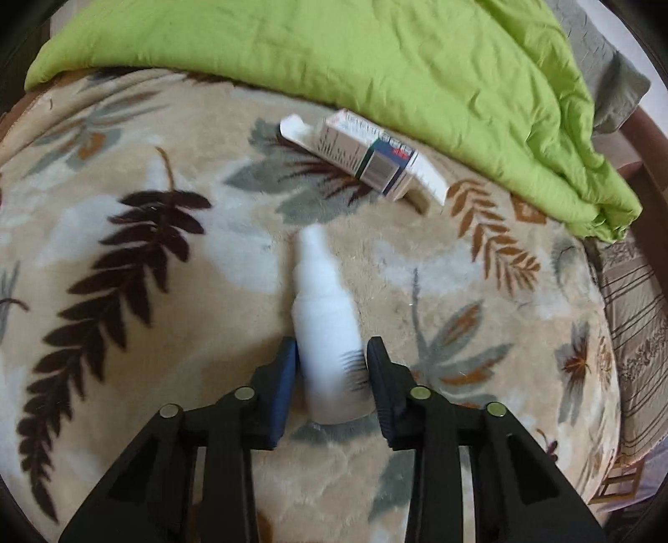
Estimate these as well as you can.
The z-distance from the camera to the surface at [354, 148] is 17cm.
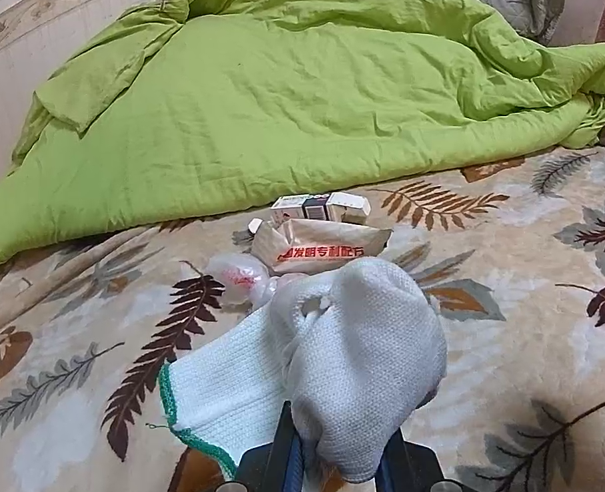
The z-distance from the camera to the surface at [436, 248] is 40cm.
